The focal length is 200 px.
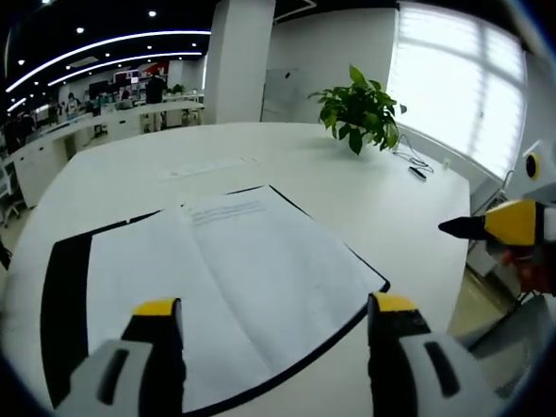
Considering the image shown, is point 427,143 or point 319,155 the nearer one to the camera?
point 319,155

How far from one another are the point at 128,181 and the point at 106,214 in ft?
0.459

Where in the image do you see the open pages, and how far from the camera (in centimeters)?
(226, 265), 23.2 centimeters

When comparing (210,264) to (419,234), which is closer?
(210,264)

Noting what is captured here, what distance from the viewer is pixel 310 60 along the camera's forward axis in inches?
97.59

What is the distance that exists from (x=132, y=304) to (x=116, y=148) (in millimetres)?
749

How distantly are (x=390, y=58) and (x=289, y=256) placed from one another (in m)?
2.667

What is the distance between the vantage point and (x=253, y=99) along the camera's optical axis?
8.686 ft

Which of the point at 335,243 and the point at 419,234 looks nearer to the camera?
the point at 335,243

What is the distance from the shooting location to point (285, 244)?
0.276m

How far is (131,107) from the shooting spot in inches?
103.15

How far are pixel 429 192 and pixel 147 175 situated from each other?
91.2 centimetres

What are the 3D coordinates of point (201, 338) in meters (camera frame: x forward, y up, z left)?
(0.151, -0.125, 0.073)

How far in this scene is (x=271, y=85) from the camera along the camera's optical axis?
10.083 ft

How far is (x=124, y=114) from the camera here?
5.068 ft

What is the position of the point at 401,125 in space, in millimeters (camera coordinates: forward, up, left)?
(1810, 953, -1427)

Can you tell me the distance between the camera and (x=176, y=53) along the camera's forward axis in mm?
4317

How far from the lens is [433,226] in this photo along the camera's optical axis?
38.7 centimetres
